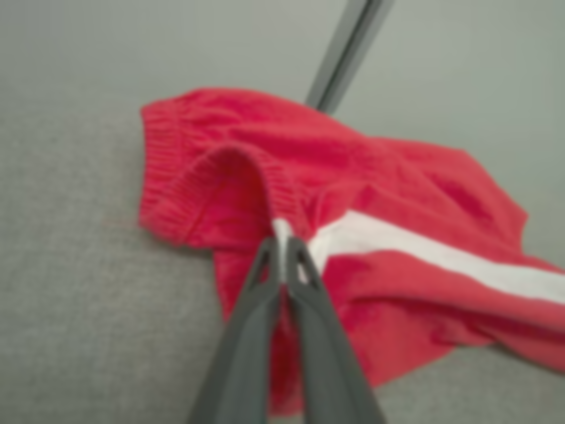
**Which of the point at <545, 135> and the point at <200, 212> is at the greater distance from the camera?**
the point at <545, 135>

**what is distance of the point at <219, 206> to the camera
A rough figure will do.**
136 mm

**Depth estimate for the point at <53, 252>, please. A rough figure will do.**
106 mm

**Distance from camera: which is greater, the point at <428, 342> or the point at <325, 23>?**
the point at <325, 23>

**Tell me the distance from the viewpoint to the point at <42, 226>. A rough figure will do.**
112 mm

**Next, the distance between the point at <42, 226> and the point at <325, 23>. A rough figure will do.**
435 mm

